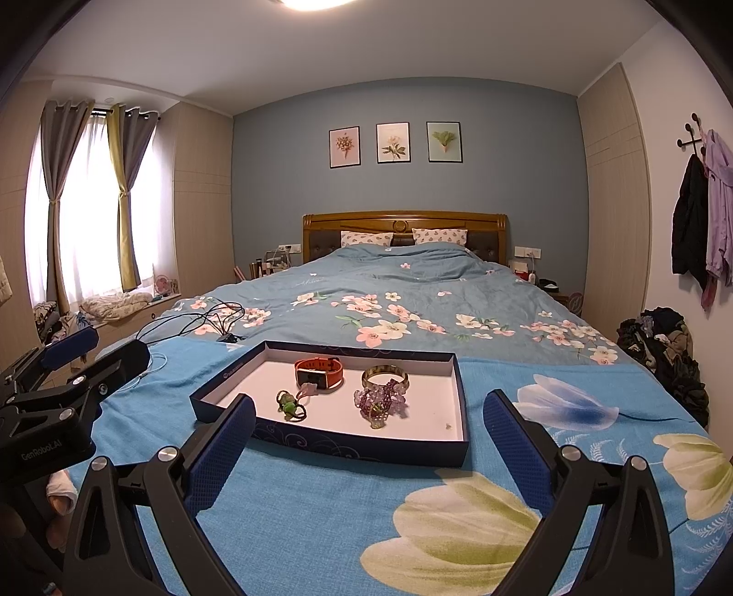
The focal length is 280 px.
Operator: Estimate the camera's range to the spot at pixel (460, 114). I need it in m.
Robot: 1.893 m
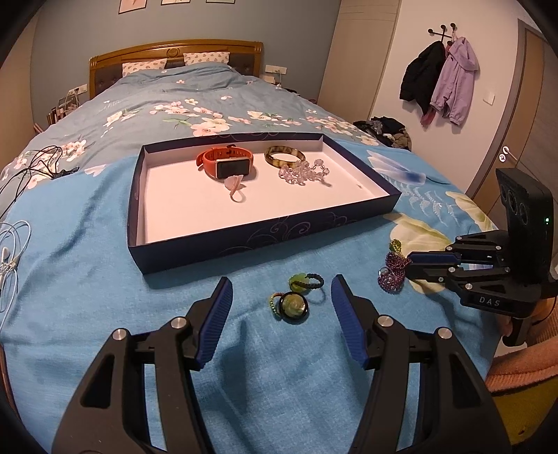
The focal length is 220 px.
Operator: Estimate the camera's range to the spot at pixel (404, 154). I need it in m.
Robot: 0.494 m
